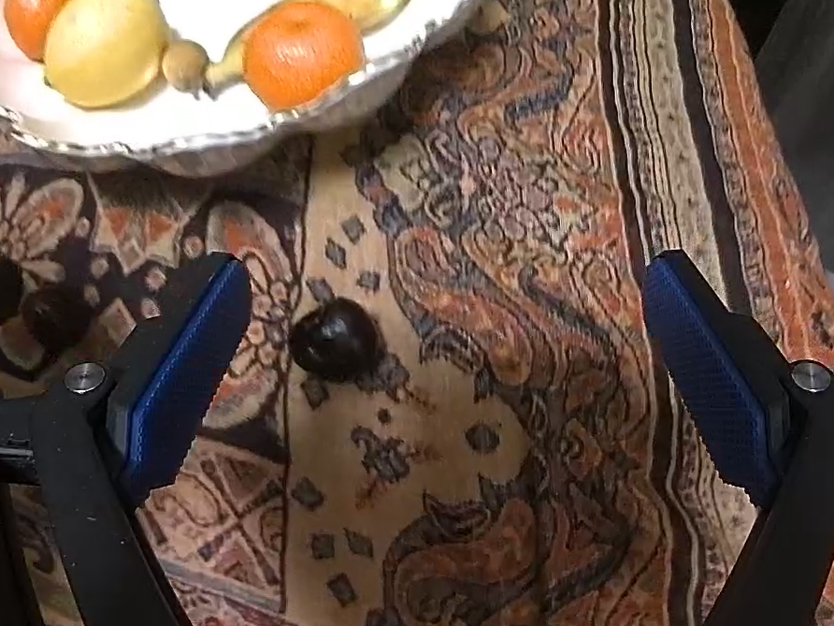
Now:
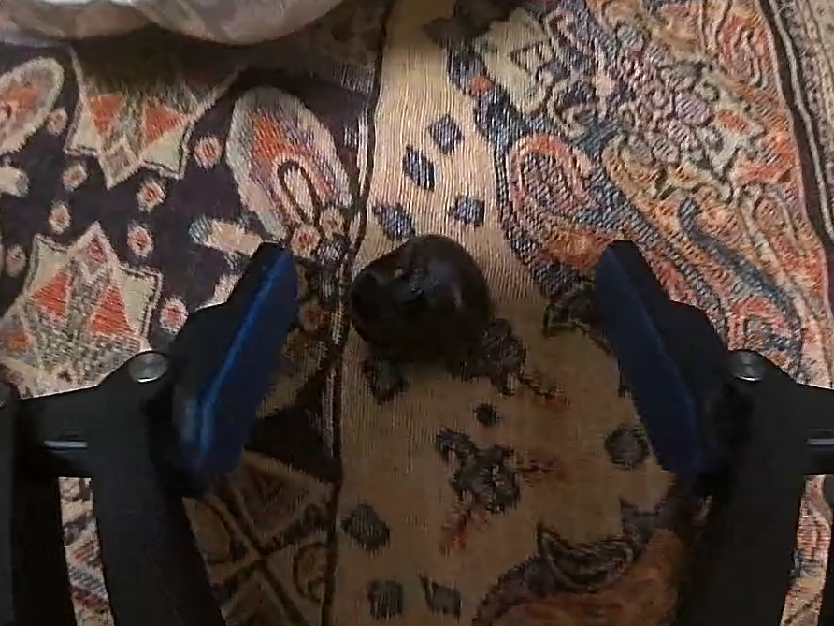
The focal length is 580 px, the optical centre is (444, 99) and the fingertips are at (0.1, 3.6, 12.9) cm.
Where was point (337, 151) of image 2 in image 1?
[281, 243]
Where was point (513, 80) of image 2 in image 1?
[401, 188]
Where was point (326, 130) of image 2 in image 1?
[273, 229]
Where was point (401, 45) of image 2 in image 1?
[322, 167]
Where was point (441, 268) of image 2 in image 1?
[343, 318]
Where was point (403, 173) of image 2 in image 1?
[325, 257]
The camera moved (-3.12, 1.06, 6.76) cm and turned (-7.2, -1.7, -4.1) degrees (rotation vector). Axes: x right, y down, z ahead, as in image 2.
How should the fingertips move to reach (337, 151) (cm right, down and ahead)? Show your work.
Same point in image 1: (281, 243)
Lens distortion: too large to triangulate
Depth ≈ 15.2 cm
Right of the camera = (x − centre x) × depth ÷ focal length = (337 − 444) × 15.2 ÷ 580 = -2.8 cm
Down from the camera = (y − centre y) × depth ÷ focal length = (151 − 99) × 15.2 ÷ 580 = 1.4 cm
Offset = (right, down, depth) − fingertips = (-2.8, 1.4, 15.2) − (0.1, 3.6, 12.9) = (-2.9, -2.2, 2.3) cm
Would closing now pinch that exact spot? no
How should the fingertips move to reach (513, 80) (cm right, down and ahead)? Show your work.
Same point in image 1: (401, 188)
Lens distortion: small
Without the rotation = (401, 188) rotated by (7.2, 1.7, 4.1) degrees = (415, 112)
Disparity in x = 415 − 513 = -98 px
Pixels from centre = 415 − 444 = -29 px
Depth = (focal length × move right − pixels from centre × move ahead) ÷ disparity = (580 × (-3.12) − (-29) × 6.76) ÷ (-98) = (-1809.6 − (-196.04)) ÷ (-98) = -1613.56 ÷ (-98) = 16.5 cm
Right of the camera = (x − centre x) × depth ÷ focal length = (513 − 444) × 16.5 ÷ 580 = 2.0 cm
Down from the camera = (y − centre y) × depth ÷ focal length = (80 − 99) × 16.5 ÷ 580 = -0.5 cm
Offset = (right, down, depth) − fingertips = (2.0, -0.5, 16.5) − (0.1, 3.6, 12.9) = (1.9, -4.1, 3.6) cm
Would closing now pinch that exact spot? no
